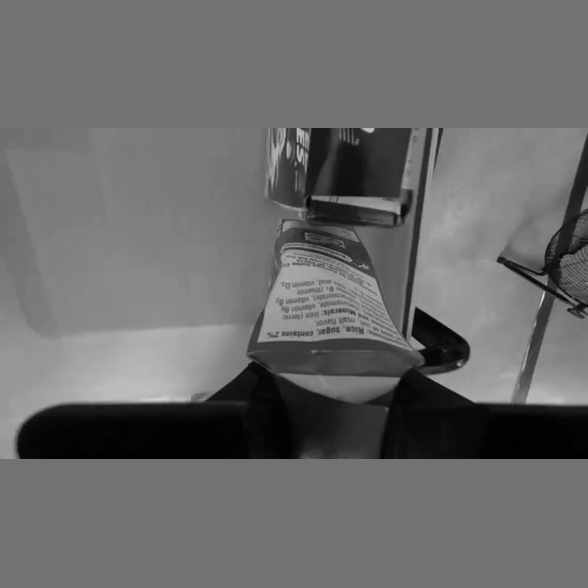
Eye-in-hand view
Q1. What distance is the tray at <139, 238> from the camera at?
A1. Maybe 20.3 centimetres.

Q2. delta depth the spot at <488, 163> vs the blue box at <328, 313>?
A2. About 103.9 centimetres further away.

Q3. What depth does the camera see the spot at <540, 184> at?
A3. 118.5 centimetres, roughly.

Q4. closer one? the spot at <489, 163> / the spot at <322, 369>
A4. Pretty sure it's the spot at <322, 369>.

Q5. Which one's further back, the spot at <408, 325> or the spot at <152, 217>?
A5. The spot at <408, 325> is further.

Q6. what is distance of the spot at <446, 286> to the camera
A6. Approximately 126.8 centimetres.

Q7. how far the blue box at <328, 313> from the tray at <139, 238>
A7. About 17.5 centimetres, straight-line.

